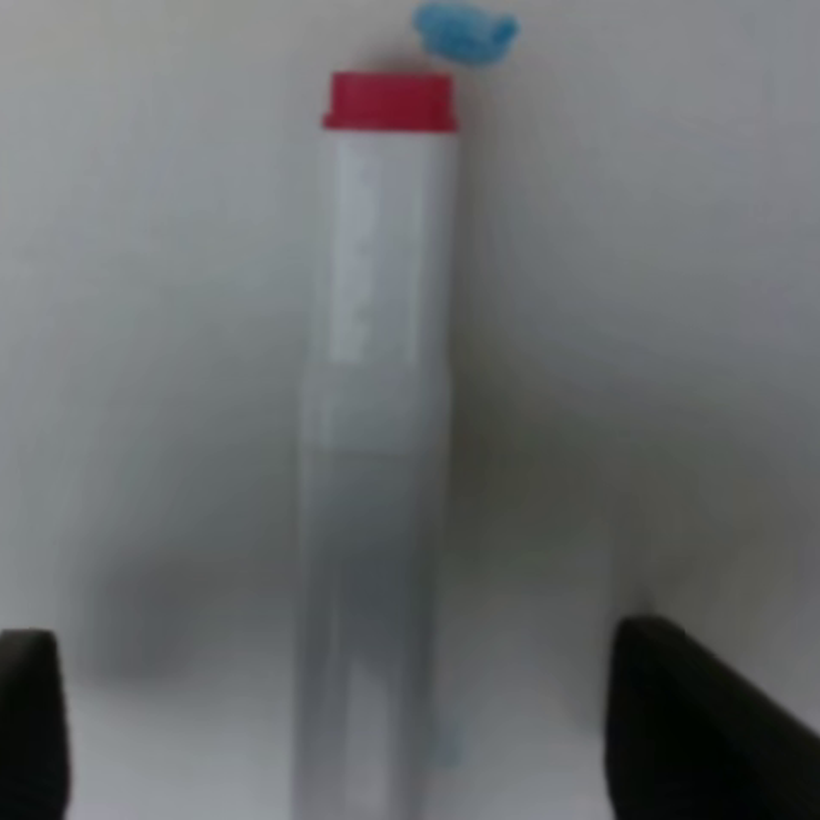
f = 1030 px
[request] Determine how far the end effector tips are from the tiny blue fleck at (465, 28).
A) 1.8 centimeters
B) 15.2 centimeters
C) 7.5 centimeters
D) 3.7 centimeters
[reply] C
